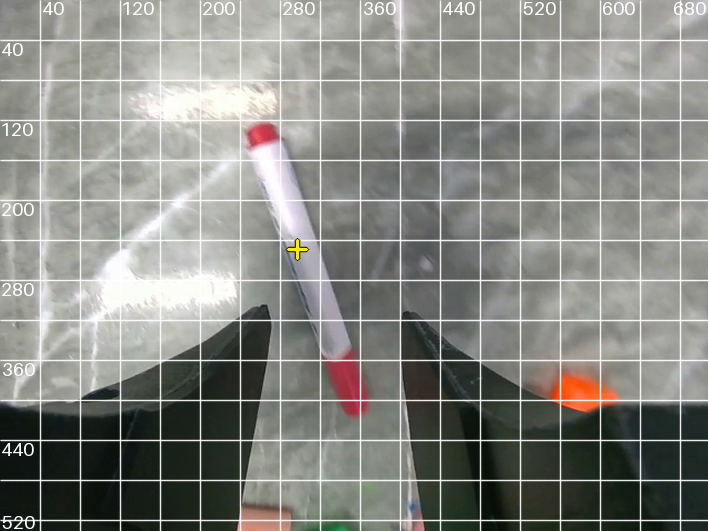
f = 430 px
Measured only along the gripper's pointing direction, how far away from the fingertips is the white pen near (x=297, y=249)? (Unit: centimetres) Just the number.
2.6
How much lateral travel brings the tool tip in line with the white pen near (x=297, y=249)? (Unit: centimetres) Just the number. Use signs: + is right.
-1.5
